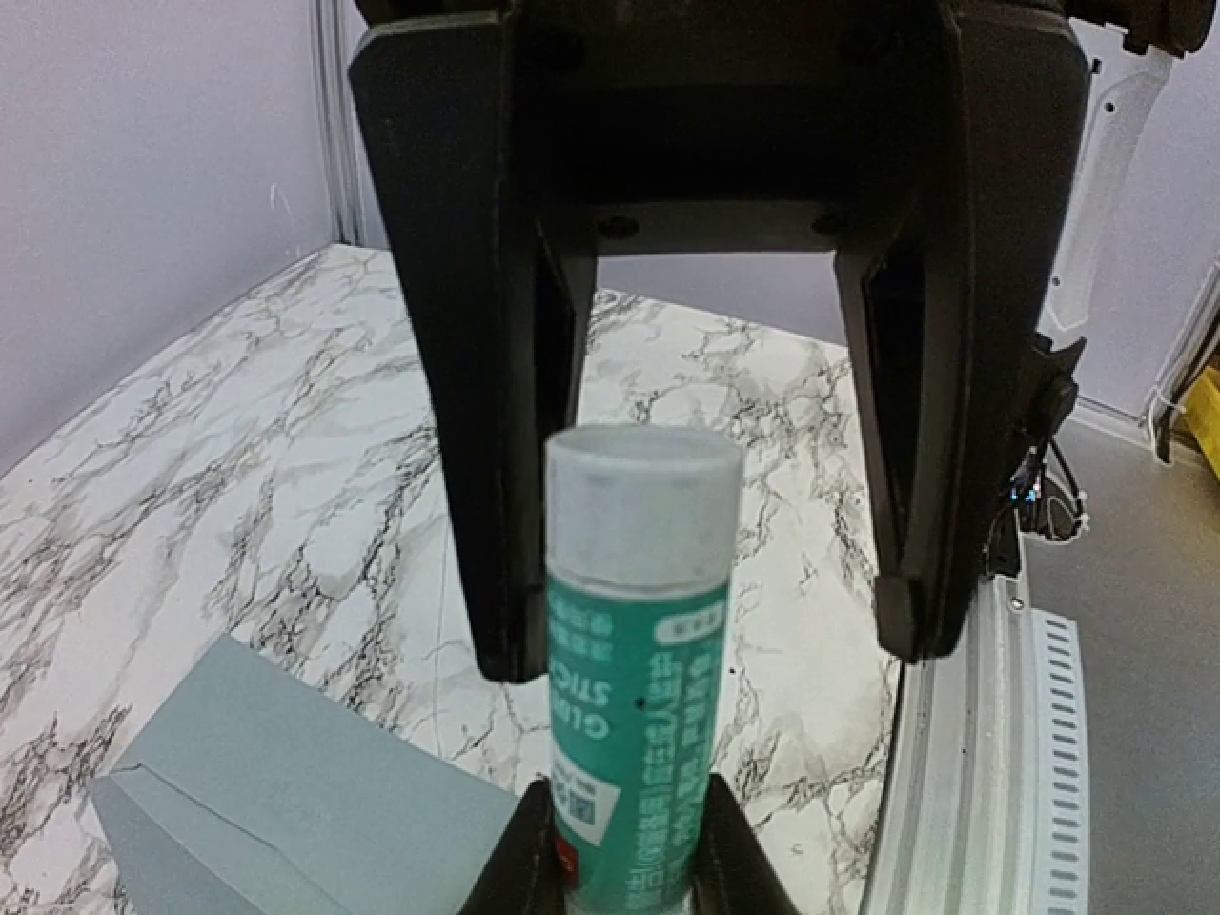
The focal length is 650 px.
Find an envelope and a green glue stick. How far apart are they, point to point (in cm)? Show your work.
Envelope: pixel (256, 801), depth ≈ 24.7 cm
Green glue stick: pixel (641, 496), depth ≈ 5.5 cm
Gap across the image ≈ 23.6 cm
Depth gap = 24.7 - 5.5 = 19.2 cm
Straight-line distance = √(gap across the image² + depth gap²) = √(23.6² + 19.2²) = 30.4 cm
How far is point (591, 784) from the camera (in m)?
0.063
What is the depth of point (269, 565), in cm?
35.7
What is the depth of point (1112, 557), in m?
0.397
